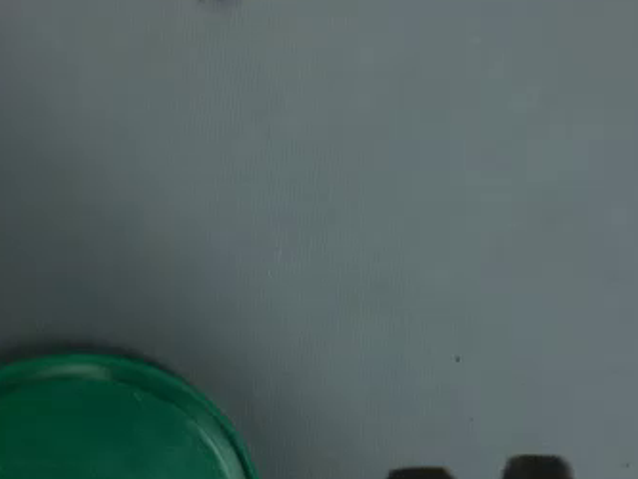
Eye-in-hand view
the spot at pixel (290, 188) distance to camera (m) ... 0.28
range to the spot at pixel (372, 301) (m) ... 0.28
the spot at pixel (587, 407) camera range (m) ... 0.29
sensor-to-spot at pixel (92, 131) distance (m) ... 0.27
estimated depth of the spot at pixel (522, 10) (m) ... 0.28
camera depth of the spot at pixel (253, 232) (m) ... 0.28
